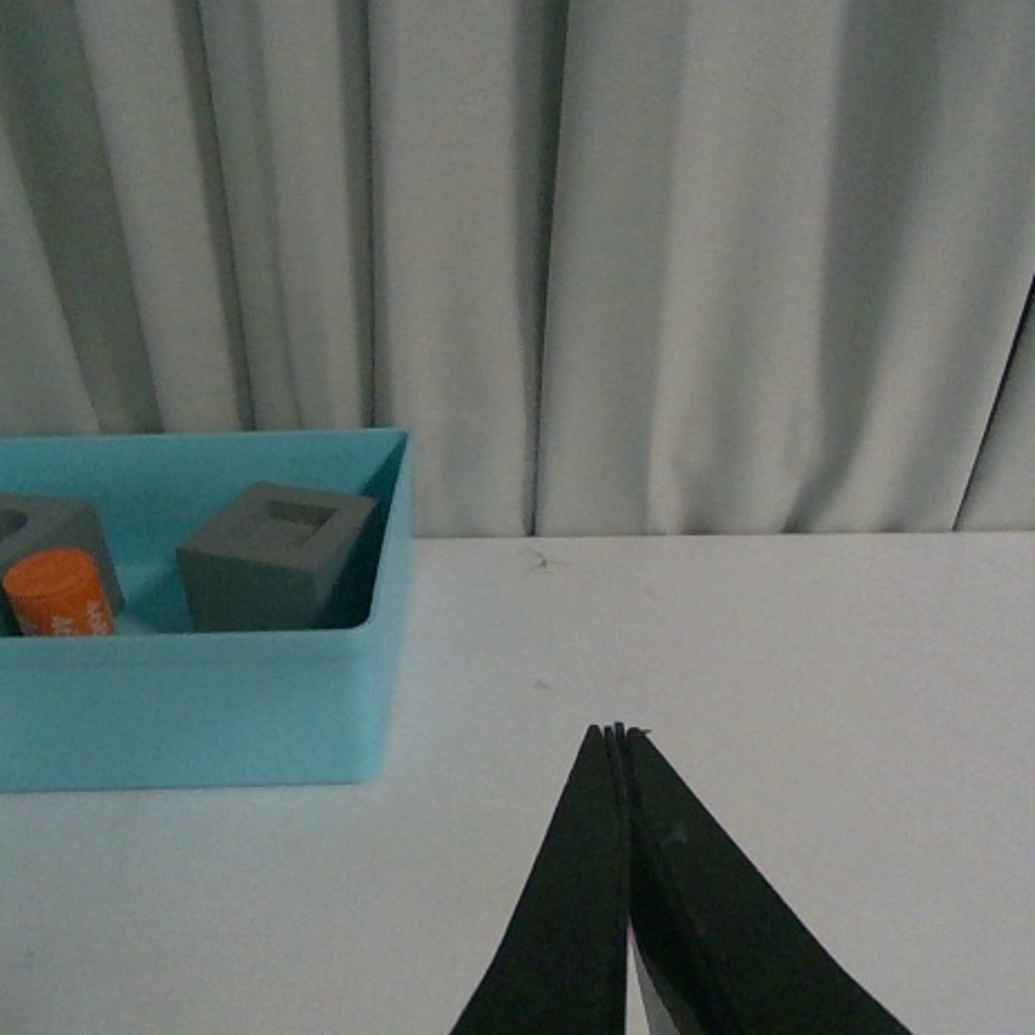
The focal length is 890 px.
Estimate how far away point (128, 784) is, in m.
0.455
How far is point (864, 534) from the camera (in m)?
0.689
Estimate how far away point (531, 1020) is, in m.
0.061
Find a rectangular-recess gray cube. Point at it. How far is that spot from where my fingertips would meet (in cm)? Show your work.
Where the fingertips would meet: pixel (577, 745), depth: about 10.0 cm
Rectangular-recess gray cube: pixel (262, 569), depth: about 49.1 cm
Ahead = object depth - fingertip depth = 49.1 - 10.0 = 39.1 cm
Right of the fingertips: about -14.4 cm
Down from the fingertips: about -0.9 cm
Total distance = sqrt(ahead^2 + right^2 + down^2) = sqrt(39.1^2 + (-14.4)^2 + (-0.9)^2) = 41.7 cm
